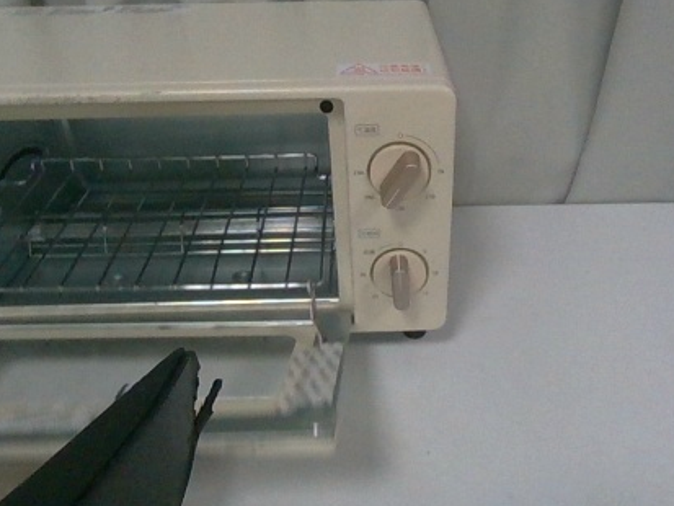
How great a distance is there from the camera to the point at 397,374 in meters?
0.46

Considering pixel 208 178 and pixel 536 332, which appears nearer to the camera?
pixel 536 332

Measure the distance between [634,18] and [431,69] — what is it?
0.756 ft

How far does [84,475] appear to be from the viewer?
76 millimetres

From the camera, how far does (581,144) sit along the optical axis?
0.58m

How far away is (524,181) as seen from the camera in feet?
2.01

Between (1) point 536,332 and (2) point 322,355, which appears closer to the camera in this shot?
(2) point 322,355

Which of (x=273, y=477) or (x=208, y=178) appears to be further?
(x=208, y=178)

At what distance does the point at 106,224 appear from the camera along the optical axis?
549mm

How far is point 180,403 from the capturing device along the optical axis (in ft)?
0.31

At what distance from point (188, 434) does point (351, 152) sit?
283 mm

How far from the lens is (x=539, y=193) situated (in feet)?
2.04

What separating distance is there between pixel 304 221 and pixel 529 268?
196 mm

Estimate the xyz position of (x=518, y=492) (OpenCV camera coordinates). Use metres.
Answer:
(0.105, 0.138, 0.377)

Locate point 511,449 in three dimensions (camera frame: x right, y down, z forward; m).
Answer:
(0.108, 0.121, 0.401)

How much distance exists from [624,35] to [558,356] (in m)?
0.26

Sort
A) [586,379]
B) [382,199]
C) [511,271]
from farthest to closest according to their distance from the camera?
[511,271] → [586,379] → [382,199]

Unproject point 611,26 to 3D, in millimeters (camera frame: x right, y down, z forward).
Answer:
(230, -189, 517)

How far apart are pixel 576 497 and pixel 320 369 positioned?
16.5 centimetres

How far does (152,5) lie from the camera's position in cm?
51.5

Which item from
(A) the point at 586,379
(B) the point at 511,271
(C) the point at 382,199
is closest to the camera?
(C) the point at 382,199

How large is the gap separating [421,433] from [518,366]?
0.09 m

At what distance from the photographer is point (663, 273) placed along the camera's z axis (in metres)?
0.54
